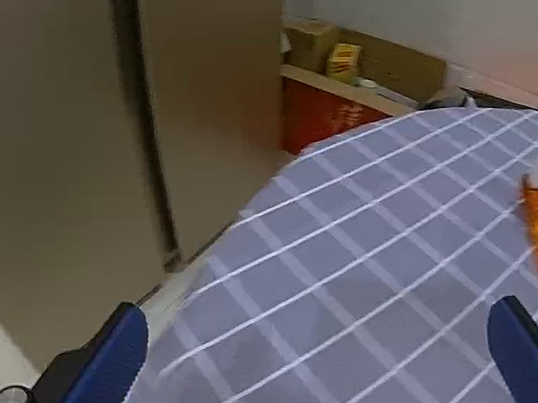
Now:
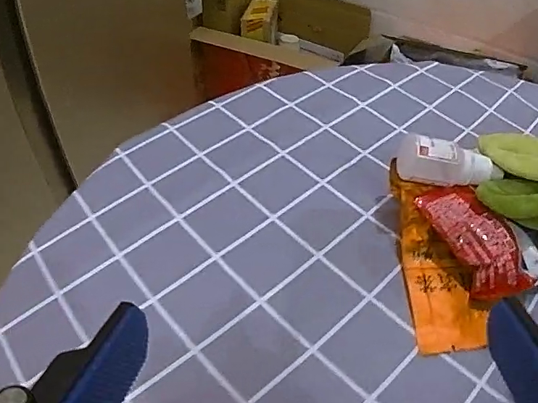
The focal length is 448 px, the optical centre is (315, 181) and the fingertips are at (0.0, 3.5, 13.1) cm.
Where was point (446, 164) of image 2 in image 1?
out of view
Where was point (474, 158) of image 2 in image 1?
out of view
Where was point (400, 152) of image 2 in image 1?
[531, 169]
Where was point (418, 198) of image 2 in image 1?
out of view
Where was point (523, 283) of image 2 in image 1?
out of view
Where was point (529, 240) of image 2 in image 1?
out of view
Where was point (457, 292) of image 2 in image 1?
out of view
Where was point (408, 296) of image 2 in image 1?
out of view
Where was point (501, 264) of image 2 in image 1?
out of view
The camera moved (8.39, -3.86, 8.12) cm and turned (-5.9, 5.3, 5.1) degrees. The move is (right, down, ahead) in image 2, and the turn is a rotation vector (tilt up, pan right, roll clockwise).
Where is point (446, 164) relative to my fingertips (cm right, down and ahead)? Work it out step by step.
Match in image 1: out of view, so can't triangulate
Depth ~ 22.0 cm
Right of the camera ~ 6.6 cm
Down from the camera ~ -0.9 cm
Offset = (right, down, depth) - fingertips = (6.6, -0.9, 22.0) - (0.0, 3.5, 13.1) = (6.6, -4.4, 8.9) cm
Would closing now pinch that exact spot? no
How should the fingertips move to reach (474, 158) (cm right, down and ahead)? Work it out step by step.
Match in image 1: out of view, so can't triangulate
Depth ~ 22.6 cm
Right of the camera ~ 8.4 cm
Down from the camera ~ -1.2 cm
Offset = (right, down, depth) - fingertips = (8.4, -1.2, 22.6) - (0.0, 3.5, 13.1) = (8.4, -4.7, 9.5) cm
Would closing now pinch that exact spot? no
